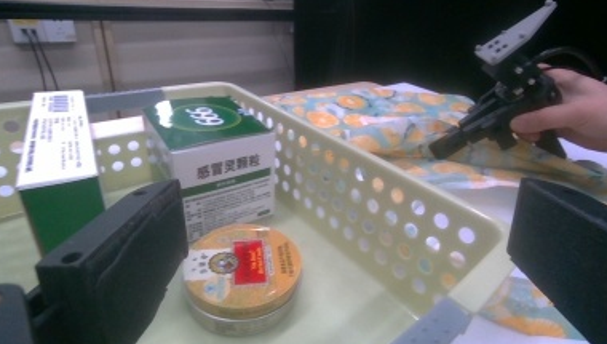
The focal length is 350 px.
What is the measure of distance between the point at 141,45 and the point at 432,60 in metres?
1.13

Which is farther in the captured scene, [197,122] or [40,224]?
[197,122]

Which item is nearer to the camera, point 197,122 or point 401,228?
point 401,228

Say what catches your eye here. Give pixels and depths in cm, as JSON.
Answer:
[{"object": "green-and-white box", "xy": [211, 157], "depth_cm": 23.3}, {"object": "taller slim box", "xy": [58, 160], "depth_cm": 16.2}, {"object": "round tin", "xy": [242, 274], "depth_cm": 20.4}]

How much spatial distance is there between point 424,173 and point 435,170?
0.02 meters

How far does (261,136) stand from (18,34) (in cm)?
133.0

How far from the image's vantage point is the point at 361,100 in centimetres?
57.0

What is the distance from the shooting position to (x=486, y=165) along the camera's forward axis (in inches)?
16.15

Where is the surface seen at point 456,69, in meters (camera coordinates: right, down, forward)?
(0.474, -0.317, 1.058)

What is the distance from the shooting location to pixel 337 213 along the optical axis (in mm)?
249

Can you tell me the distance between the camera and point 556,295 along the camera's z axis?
0.246ft

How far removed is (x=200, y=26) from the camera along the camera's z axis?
153.5cm

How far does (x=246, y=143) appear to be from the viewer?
0.801 ft

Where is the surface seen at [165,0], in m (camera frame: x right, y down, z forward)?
(-0.431, -0.534, 1.086)

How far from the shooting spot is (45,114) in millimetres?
209

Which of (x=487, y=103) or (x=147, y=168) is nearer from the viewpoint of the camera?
(x=147, y=168)

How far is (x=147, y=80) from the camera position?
1.49 meters

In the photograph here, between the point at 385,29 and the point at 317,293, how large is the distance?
1.24m
